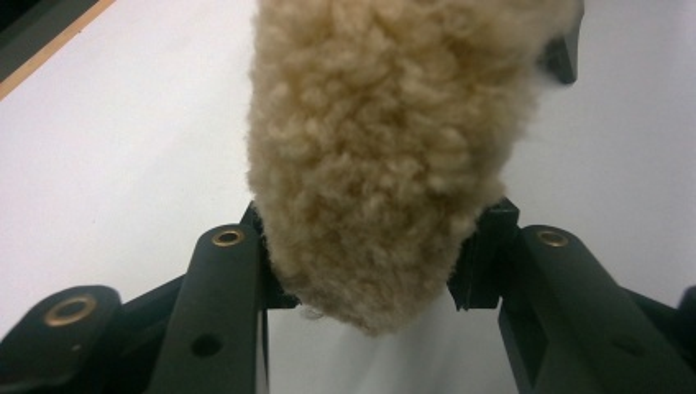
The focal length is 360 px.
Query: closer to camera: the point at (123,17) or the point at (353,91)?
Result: the point at (353,91)
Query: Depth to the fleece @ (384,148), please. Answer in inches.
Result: 2.5 inches
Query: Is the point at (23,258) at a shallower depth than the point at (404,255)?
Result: no
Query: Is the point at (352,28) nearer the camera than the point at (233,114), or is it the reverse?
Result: the point at (352,28)
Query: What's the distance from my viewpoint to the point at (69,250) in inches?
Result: 7.0 inches
